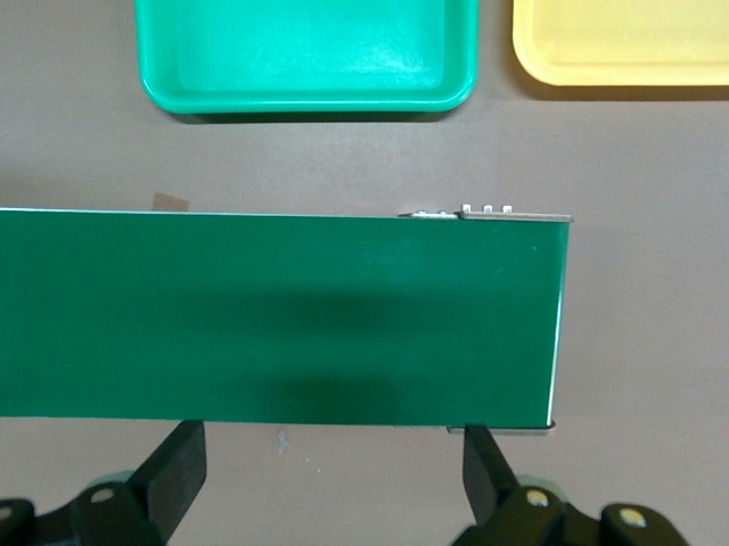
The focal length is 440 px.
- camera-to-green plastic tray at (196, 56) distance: 34.8cm
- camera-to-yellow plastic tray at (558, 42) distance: 34.5cm
